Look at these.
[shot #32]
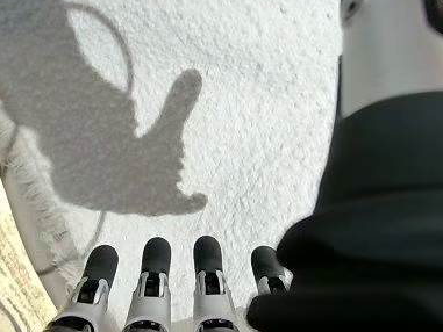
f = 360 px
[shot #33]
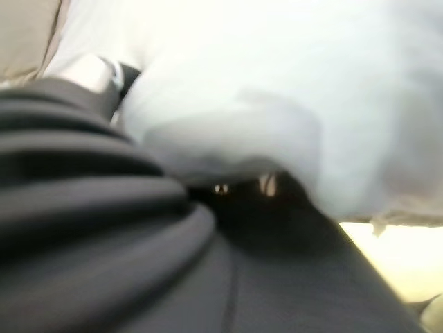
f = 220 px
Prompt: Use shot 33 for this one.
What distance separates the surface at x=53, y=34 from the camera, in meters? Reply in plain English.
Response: Its depth is about 0.379 metres.

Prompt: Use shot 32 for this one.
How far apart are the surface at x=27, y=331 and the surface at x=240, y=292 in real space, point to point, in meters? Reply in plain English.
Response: About 0.386 metres, straight-line.

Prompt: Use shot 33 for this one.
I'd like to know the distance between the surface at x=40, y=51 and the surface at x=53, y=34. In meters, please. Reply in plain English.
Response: roughly 0.036 metres

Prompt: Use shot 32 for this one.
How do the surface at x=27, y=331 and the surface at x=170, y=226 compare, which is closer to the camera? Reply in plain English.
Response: Looks like the surface at x=170, y=226.

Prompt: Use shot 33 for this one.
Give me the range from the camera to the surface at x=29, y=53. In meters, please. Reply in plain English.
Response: The camera is 0.373 metres from the surface at x=29, y=53.

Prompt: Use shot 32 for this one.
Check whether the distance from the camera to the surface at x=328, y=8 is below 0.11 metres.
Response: no

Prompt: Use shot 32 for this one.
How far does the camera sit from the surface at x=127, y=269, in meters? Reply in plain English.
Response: About 0.282 metres from the camera.

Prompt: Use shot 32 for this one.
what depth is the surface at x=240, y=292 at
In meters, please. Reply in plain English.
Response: It's roughly 0.269 metres from the lens.

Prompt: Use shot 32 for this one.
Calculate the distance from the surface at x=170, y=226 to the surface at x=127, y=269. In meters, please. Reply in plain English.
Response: It's about 0.052 metres.

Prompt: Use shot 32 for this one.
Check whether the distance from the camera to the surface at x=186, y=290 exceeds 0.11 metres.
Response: yes

